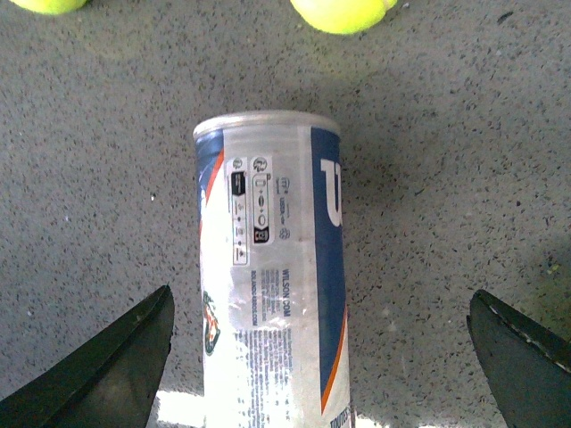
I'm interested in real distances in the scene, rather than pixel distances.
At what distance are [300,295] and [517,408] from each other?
8.3 centimetres

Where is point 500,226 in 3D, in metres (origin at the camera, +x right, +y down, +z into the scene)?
(0.117, 0.005, 0.192)

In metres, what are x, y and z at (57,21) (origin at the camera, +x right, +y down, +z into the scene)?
(-0.172, -0.148, 0.266)

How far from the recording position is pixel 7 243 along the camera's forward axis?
26.8cm

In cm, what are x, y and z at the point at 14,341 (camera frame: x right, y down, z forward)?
(-20.4, 9.3, 26.5)

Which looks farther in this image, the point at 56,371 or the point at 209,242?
the point at 209,242

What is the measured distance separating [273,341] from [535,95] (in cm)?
18.7

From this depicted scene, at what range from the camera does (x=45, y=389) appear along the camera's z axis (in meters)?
0.062

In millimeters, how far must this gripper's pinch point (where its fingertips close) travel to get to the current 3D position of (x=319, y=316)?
56

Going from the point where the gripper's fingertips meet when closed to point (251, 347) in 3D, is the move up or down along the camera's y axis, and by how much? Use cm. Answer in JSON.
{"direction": "down", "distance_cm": 3.1}

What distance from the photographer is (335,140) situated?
0.170m

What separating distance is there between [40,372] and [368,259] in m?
0.251

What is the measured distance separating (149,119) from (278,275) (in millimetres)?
161

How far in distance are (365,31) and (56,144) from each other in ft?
0.757

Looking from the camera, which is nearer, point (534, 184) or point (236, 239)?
point (236, 239)

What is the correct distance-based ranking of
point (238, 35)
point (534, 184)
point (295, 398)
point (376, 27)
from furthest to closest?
1. point (238, 35)
2. point (376, 27)
3. point (534, 184)
4. point (295, 398)

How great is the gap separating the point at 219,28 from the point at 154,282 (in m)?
0.174

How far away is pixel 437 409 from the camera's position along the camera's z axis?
19.6cm

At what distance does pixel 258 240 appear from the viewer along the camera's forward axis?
14.9 cm

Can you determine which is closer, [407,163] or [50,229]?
[407,163]

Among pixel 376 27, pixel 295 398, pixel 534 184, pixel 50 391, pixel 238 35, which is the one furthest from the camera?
pixel 238 35

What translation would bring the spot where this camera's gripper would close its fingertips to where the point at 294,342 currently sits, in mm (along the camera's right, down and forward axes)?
(-4, 30, 48)

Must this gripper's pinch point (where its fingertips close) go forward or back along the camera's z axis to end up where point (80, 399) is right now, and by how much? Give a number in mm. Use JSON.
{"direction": "back", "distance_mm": 39}

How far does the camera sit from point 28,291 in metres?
0.263

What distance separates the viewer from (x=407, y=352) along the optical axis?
0.201 metres

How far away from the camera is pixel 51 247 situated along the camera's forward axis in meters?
0.258

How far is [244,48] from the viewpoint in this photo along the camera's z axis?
0.752 feet
